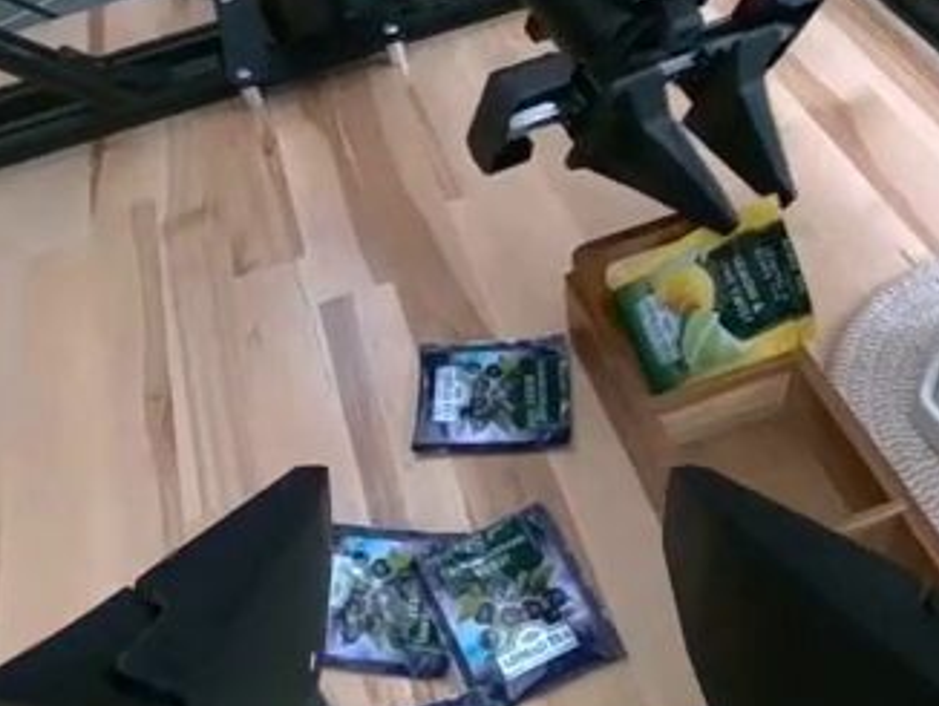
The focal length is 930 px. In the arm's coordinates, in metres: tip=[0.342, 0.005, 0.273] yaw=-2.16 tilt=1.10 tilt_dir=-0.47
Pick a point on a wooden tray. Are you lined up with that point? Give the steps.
Wooden tray: at (758, 425)
Going straight down, the gripper lands: below the picture
Gap right in the picture ≈ 0.078 m
Gap up in the picture ≈ 0.191 m
Picture right, in the arm's axes = (cos(yaw), sin(yaw)) = (cos(-2.16), sin(-2.16)) = (-0.556, -0.831)
Picture up, in the arm's axes = (-sin(yaw), cos(yaw)) = (0.831, -0.556)
Move = gap right * picture right + gap up * picture up = 0.078 * (-0.556, -0.831) + 0.191 * (0.831, -0.556) = (0.115, -0.171) m
Target = tip + move = (0.342, 0.005) + (0.115, -0.171) = (0.457, -0.166) m
Length of the move = sqrt(0.115^2 + (-0.171)^2) = 0.206 m
Lined up (within 0.02 m)? 0.206 >= 0.02, so no
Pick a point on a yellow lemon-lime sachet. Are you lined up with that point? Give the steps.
Yellow lemon-lime sachet: at (712, 301)
Going straight down, the gripper lands: below the picture
Gap right in the picture ≈ 0.065 m
Gap up in the picture ≈ 0.226 m
Picture right, in the arm's axes = (cos(yaw), sin(yaw)) = (cos(-2.16), sin(-2.16)) = (-0.556, -0.831)
Picture up, in the arm's axes = (-sin(yaw), cos(yaw)) = (0.831, -0.556)
Move = gap right * picture right + gap up * picture up = 0.065 * (-0.556, -0.831) + 0.226 * (0.831, -0.556) = (0.152, -0.180) m
Target = tip + move = (0.342, 0.005) + (0.152, -0.180) = (0.494, -0.175) m
Length of the move = sqrt(0.152^2 + (-0.180)^2) = 0.236 m
Lined up (within 0.02 m)? 0.236 >= 0.02, so no
